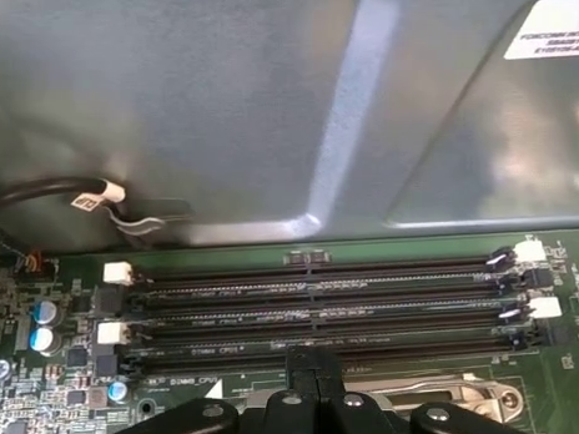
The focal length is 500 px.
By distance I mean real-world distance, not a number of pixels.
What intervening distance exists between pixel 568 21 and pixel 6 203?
0.453ft

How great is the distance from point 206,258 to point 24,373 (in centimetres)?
7.4

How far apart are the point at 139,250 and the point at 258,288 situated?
4.8 cm

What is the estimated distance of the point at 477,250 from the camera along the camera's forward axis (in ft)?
0.631

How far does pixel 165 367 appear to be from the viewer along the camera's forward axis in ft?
0.558

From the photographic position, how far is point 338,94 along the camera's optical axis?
11.4cm

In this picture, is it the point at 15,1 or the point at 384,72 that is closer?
the point at 15,1

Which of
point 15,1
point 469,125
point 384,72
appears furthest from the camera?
point 469,125

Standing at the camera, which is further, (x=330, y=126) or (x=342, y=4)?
(x=330, y=126)

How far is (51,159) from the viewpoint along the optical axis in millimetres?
128

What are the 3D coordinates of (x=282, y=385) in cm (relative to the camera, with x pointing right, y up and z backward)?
(-0.2, -5.9, -17.1)

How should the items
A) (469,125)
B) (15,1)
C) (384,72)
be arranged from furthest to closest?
(469,125), (384,72), (15,1)

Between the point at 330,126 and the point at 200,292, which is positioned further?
the point at 200,292

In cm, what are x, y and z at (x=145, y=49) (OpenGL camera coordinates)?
(-2.8, 3.3, -9.6)

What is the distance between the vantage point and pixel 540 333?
0.169 m

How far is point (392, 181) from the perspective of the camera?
151 millimetres

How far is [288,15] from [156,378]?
0.429 feet

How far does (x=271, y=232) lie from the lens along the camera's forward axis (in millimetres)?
186

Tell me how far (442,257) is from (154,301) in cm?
11.0

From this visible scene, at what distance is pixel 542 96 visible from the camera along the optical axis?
0.116 meters

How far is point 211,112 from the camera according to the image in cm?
11.8

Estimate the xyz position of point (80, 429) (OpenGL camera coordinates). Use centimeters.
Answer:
(-7.0, -7.1, -16.2)
